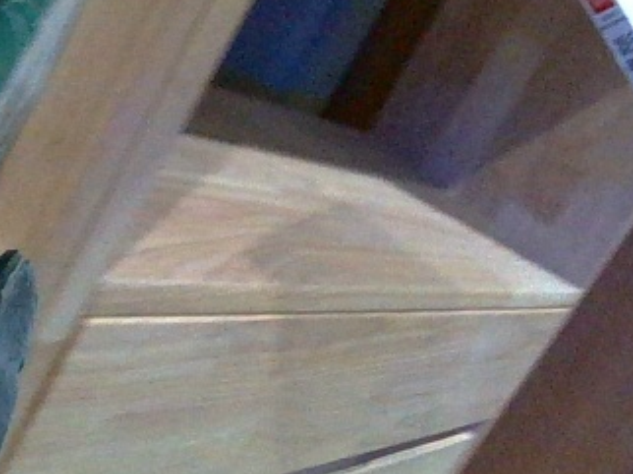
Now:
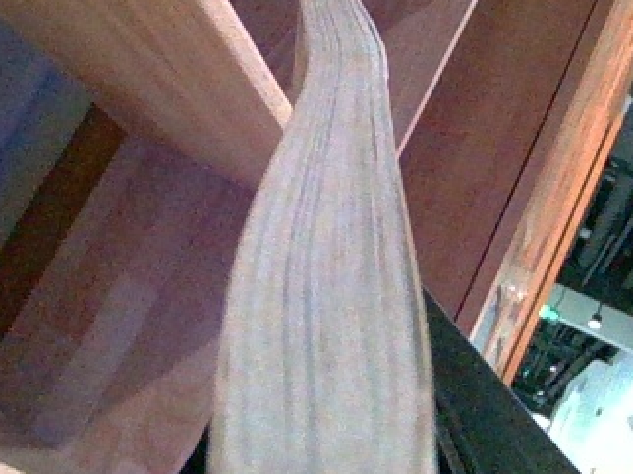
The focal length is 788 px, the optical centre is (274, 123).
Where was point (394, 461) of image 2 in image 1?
on the gripper
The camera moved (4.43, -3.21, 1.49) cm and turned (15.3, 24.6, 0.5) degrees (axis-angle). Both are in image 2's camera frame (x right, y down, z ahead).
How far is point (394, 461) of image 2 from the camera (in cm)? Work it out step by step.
Same point in image 1: it moves with the camera, so can't triangulate
Estimated depth ≈ 5.3 cm
